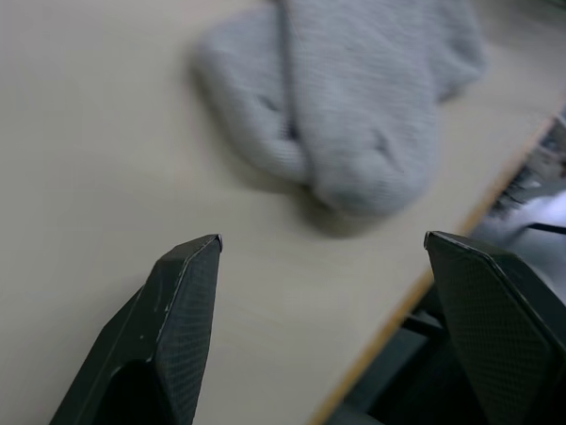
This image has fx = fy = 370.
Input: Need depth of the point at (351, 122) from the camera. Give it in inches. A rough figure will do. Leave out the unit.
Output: 5
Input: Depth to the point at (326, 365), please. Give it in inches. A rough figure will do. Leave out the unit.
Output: 5
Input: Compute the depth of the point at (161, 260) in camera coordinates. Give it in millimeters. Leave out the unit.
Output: 78
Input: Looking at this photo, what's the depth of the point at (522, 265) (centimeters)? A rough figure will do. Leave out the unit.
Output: 7
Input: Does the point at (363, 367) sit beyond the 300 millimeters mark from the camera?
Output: no
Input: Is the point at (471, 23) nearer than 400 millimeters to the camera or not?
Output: yes
